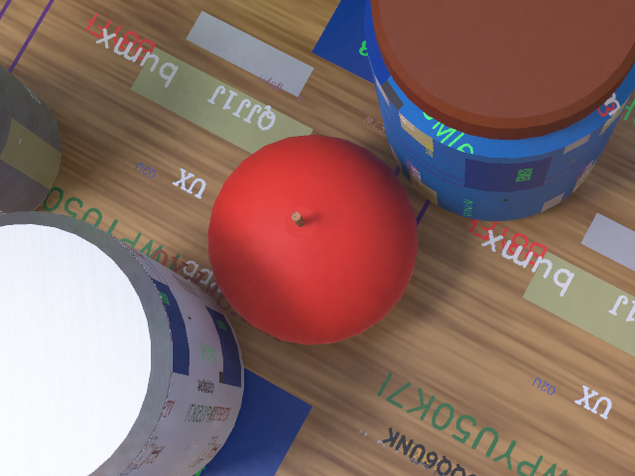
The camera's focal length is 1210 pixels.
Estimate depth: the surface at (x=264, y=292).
Roughly 345 mm.
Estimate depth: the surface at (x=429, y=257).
Roughly 394 mm.
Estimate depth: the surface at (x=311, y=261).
Roughly 339 mm.
